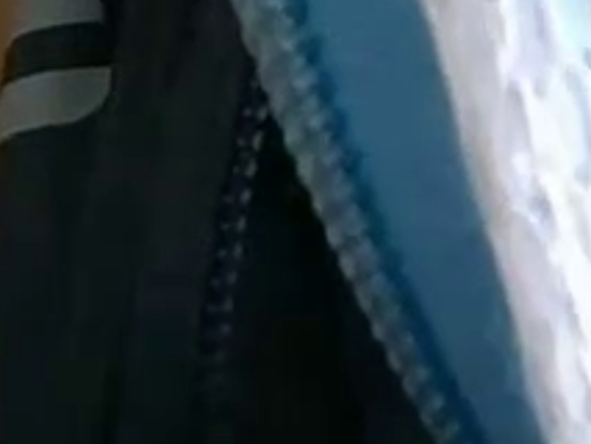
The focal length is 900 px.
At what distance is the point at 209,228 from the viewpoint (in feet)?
0.265

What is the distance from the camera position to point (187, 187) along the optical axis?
3.19 inches

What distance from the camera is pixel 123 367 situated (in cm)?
8.4

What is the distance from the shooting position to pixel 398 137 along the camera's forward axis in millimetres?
58

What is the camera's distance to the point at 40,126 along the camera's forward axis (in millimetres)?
84

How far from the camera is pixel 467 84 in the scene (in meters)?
0.057

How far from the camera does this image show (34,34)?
0.084 meters

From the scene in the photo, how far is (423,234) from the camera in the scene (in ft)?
0.194

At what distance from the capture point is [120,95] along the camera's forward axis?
0.084 metres
